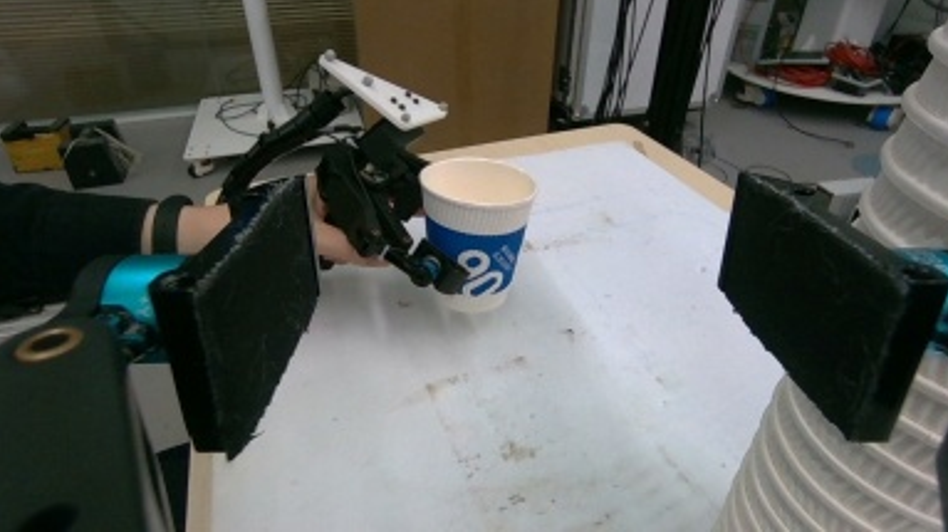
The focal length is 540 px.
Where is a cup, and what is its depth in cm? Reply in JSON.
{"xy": [486, 241], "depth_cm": 35.0}
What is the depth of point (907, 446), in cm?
14.6
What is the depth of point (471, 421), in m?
0.352
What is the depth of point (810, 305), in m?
0.081
